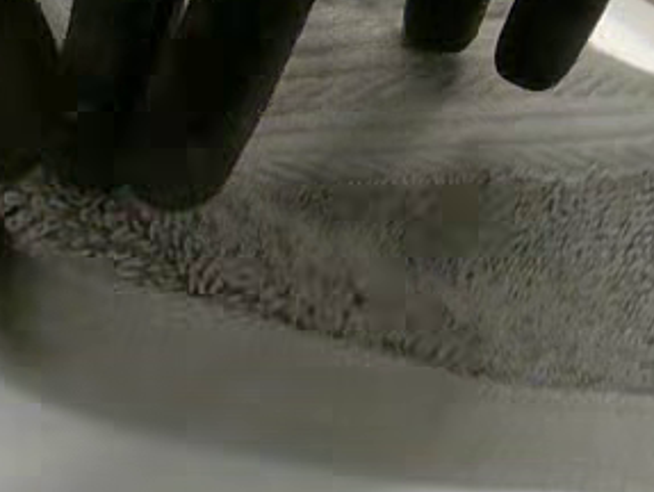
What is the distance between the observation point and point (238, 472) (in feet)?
0.410

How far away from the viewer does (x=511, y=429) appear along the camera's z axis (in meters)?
0.158

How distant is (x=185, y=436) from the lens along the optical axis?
125mm

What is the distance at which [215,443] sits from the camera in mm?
127

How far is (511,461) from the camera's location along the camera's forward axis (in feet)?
0.503

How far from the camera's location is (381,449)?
0.141m
